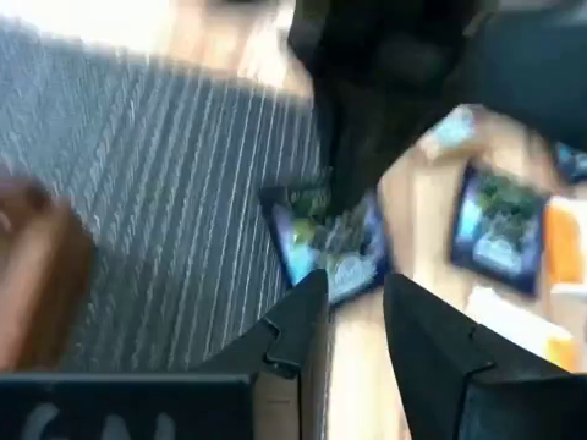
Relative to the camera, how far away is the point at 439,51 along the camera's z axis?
0.373 feet

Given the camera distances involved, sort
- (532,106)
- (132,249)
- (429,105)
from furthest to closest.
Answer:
(132,249), (429,105), (532,106)

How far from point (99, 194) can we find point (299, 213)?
95mm

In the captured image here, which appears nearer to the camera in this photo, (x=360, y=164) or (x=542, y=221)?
(x=360, y=164)

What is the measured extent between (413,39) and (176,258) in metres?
0.14

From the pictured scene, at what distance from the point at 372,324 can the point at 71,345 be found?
0.442 feet

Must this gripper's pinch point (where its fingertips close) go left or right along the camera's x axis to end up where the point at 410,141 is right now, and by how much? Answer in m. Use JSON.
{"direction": "right", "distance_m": 0.028}

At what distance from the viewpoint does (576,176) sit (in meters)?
0.27

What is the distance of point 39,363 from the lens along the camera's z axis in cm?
15.3

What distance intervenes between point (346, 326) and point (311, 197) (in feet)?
0.23

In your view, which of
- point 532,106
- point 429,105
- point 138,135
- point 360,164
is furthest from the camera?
point 138,135

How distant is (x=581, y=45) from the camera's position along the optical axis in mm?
72

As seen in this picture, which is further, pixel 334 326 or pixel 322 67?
pixel 334 326

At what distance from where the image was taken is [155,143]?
20.8cm

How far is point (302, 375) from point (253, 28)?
0.24 meters

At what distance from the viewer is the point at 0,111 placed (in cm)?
19.6

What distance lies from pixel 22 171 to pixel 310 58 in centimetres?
14.0

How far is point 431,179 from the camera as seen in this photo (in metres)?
0.24

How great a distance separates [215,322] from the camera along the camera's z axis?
0.18 meters

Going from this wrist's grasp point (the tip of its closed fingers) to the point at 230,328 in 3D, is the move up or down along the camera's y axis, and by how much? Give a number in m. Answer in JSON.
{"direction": "down", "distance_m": 0.030}

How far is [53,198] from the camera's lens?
14.2 centimetres

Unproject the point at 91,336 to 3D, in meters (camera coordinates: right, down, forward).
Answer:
(-0.084, 0.049, 0.171)

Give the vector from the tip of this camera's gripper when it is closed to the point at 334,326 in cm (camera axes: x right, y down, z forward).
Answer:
(0.1, 3.3, 8.7)

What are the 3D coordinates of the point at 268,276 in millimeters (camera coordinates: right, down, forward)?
(-12, 28, 197)

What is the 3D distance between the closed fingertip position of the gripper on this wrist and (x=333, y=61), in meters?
0.08

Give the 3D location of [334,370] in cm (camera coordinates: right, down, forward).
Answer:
(2.0, 7.2, 18.8)
